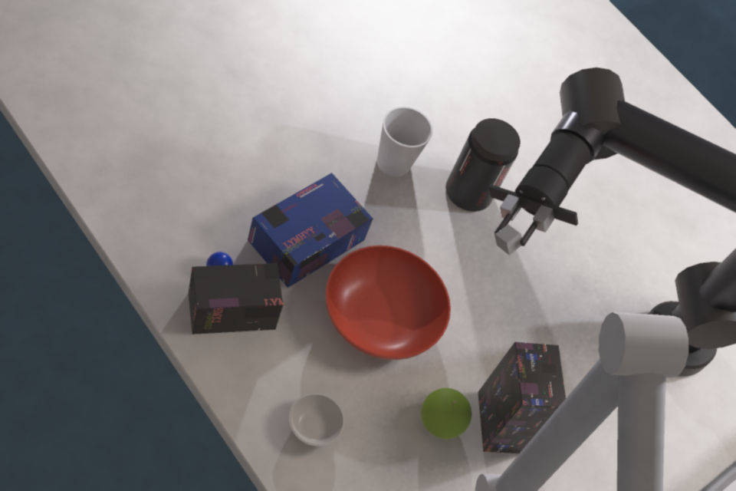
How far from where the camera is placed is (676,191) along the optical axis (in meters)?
1.845

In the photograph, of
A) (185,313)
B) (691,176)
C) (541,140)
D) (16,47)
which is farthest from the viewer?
(541,140)

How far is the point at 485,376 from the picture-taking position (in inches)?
61.67

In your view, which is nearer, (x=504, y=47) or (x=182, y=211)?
(x=182, y=211)

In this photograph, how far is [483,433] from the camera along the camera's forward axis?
4.941 feet

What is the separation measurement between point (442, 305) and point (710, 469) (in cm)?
46.7

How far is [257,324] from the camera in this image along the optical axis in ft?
4.940

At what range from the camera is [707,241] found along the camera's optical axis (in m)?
1.800

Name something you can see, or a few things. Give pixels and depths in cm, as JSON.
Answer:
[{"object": "bowl", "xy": [387, 302], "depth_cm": 159.2}, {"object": "cube", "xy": [508, 239], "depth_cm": 140.0}]

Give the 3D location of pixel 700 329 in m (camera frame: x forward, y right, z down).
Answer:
(1.528, 0.483, 0.122)

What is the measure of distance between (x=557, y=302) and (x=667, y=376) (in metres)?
0.669

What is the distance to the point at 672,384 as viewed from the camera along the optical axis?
1630 millimetres

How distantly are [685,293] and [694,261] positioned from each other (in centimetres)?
23.0

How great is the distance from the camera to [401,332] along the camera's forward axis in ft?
5.151

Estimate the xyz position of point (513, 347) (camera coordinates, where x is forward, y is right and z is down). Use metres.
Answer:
(1.416, 0.196, 0.137)

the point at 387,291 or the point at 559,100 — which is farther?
the point at 559,100

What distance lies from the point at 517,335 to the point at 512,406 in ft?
0.771

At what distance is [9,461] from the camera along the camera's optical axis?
7.412ft
